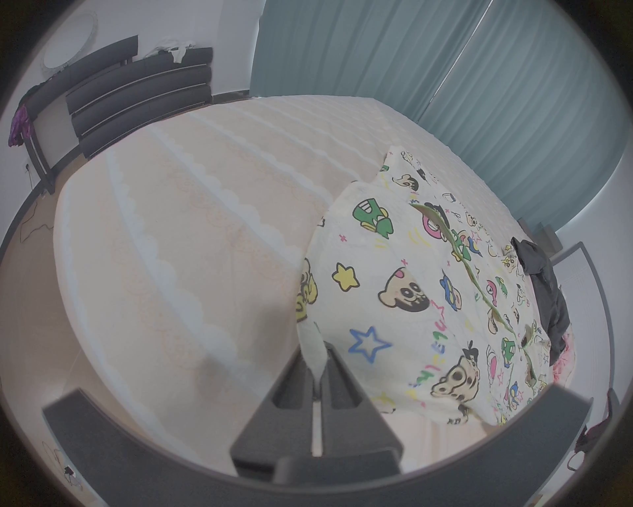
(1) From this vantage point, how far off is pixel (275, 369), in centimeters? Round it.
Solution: 9 centimeters.
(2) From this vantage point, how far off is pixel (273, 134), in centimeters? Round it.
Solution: 22 centimeters.
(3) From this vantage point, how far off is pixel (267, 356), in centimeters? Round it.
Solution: 9 centimeters.
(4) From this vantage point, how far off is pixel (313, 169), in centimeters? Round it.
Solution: 20 centimeters.
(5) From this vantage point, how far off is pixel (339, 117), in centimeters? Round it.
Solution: 37 centimeters.
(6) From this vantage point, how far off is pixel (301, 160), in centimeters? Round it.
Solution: 20 centimeters.
